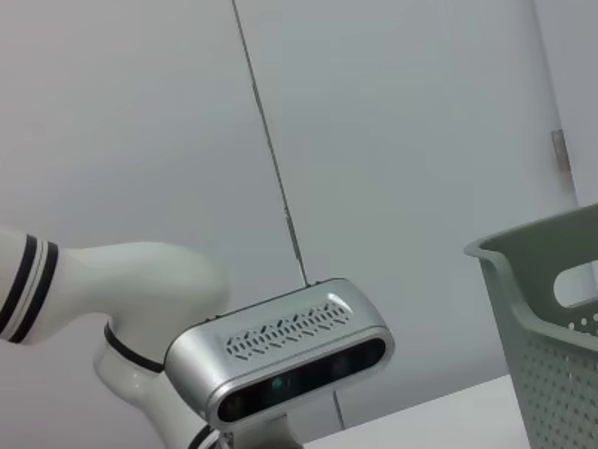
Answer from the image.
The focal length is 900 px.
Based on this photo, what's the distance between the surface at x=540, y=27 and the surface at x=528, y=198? approx. 17.7 cm
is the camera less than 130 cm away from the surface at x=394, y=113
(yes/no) yes
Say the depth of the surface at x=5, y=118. approx. 88.0 cm
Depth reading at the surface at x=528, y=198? approx. 94.6 cm
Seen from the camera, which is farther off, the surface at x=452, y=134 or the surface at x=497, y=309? the surface at x=452, y=134
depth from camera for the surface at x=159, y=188 approx. 90.4 cm
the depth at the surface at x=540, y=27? approx. 91.4 cm
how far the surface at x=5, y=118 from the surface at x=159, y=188 approx. 15.8 cm
